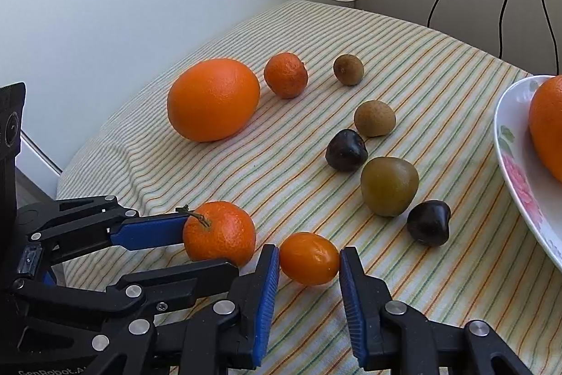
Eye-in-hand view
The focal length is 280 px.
Starting at the small mandarin at (286,74) in the picture, would you move down or up to reach the small oval orange fruit at (310,258)?
Down
Which vertical direction in the image is the small oval orange fruit at (310,258) from the green-brown fruit at (389,186)? Answer up or down.
Down
Horizontally in the photo, is the path from the small mandarin at (286,74) to the green-brown fruit at (389,186) to the right or to the left?
Right
For the striped cloth at (502,302) to reach the dark fruit at (346,151), which vertical direction in the image does it need to move?
Up
one word, left or right: which side of the large orange at (213,99) is the dark fruit at (346,151) on in the picture?
Right
Quick one: is the large orange at (213,99) closer to the lens than the striped cloth at (502,302), or farther?
Farther
In terms of width, is the small mandarin at (286,74) smaller than 2.3 cm?
Nope
